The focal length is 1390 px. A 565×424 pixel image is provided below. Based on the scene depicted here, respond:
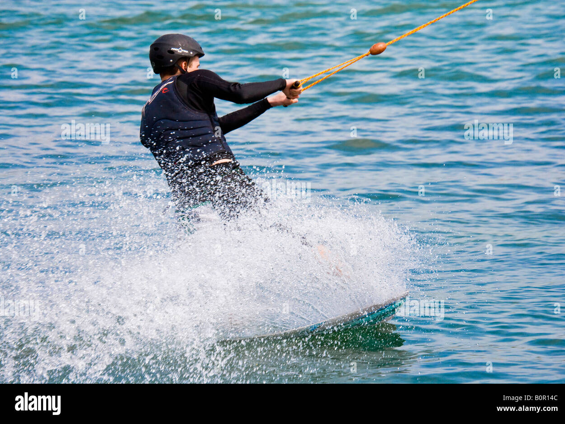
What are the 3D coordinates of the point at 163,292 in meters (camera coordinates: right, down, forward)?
(-0.87, 0.58, 10.09)

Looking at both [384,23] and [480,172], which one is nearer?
[480,172]

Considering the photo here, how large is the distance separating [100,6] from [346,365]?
86.0ft

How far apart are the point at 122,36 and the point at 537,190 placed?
15.9m

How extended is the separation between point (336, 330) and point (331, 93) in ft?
51.7

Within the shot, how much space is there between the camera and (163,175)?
17.5 m

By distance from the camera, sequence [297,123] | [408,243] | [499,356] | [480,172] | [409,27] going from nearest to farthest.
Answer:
1. [499,356]
2. [408,243]
3. [480,172]
4. [297,123]
5. [409,27]

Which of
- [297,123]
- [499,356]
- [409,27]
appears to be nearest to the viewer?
[499,356]

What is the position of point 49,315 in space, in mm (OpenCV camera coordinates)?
(-1648, 731, 9872)

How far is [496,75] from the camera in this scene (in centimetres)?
2585

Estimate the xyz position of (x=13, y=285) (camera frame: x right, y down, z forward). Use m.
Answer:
(-2.12, 0.58, 10.97)

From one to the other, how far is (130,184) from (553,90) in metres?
9.75

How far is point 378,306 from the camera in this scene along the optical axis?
10.3 metres

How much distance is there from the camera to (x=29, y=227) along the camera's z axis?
561 inches

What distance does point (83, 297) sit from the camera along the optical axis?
33.4 feet

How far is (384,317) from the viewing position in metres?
10.6

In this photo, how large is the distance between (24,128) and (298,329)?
1294 centimetres

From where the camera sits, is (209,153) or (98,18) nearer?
(209,153)

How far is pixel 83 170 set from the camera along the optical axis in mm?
18148

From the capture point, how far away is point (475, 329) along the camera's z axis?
10.6 metres

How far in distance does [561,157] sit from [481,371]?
412 inches

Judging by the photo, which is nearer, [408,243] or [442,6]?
[408,243]
